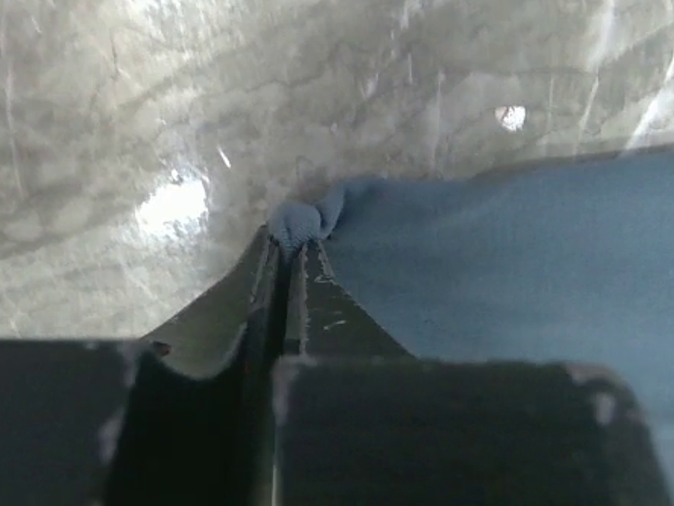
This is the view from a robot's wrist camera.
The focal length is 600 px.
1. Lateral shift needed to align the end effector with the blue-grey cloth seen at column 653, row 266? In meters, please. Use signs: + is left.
-0.096
